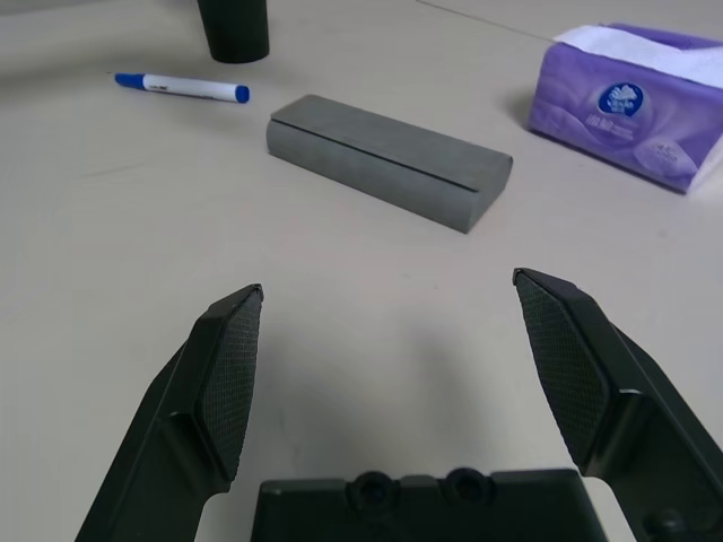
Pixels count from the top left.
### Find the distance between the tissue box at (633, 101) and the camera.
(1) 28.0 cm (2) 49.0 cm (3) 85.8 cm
(1)

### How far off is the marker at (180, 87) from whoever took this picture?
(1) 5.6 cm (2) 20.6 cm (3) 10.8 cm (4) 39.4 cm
(4)

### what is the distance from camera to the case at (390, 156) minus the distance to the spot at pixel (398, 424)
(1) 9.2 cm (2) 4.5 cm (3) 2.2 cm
(1)

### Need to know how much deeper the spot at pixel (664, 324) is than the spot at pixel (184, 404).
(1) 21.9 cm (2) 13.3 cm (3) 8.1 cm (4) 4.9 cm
(2)

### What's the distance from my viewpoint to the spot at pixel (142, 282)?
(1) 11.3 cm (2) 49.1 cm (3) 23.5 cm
(3)

